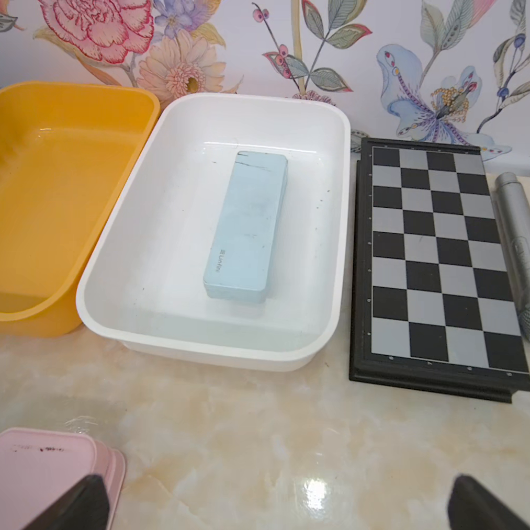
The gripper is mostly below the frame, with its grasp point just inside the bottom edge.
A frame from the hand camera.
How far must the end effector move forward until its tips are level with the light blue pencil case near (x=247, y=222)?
Approx. 0.325 m
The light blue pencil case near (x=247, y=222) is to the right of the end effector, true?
No
